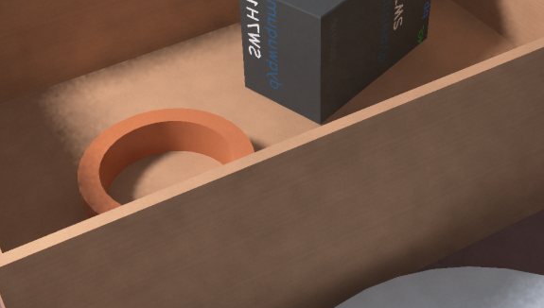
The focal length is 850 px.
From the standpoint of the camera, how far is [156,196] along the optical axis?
12.84 inches

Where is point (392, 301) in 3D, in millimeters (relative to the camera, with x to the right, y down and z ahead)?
(58, 71, 412)

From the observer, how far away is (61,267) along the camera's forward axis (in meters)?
0.32

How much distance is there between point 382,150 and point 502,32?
10.39 inches

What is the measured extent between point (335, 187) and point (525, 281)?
0.11 m

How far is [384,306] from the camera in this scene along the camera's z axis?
41.0 cm

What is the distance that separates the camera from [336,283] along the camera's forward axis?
0.42 meters

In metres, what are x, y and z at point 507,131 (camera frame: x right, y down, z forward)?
(0.114, -0.011, 0.416)

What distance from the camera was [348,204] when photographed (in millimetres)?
385

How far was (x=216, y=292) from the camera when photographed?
1.227 ft

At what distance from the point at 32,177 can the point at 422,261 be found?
233mm

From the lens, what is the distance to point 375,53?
1.805 feet

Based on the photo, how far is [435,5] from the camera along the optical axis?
24.91 inches
